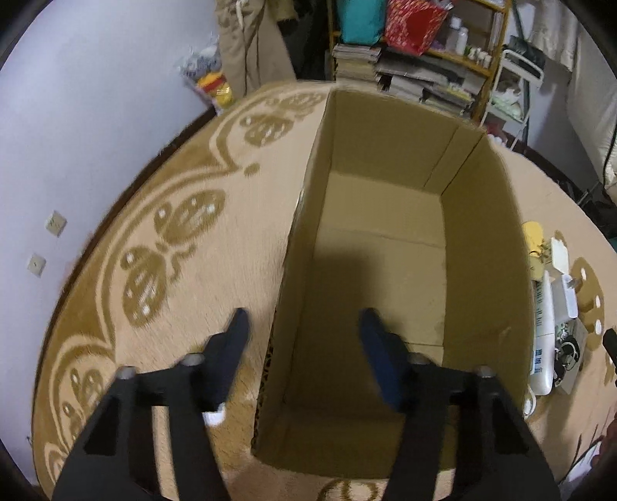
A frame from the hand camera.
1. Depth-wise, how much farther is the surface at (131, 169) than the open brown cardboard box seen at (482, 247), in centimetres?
66.8 cm.
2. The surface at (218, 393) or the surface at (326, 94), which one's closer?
The surface at (218, 393).
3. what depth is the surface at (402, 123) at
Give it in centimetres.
17.1 cm.
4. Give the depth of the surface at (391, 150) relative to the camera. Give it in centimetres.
20.4 cm.
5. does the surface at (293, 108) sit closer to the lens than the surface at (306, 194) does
No.
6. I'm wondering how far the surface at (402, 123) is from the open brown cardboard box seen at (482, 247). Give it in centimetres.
12.3 cm.
